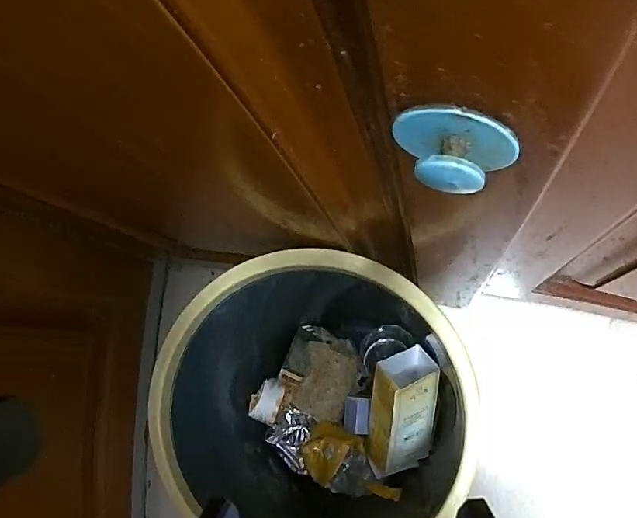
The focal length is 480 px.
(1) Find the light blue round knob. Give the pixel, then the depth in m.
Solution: column 454, row 149, 0.13m
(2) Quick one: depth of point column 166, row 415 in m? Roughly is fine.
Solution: Approx. 0.33m
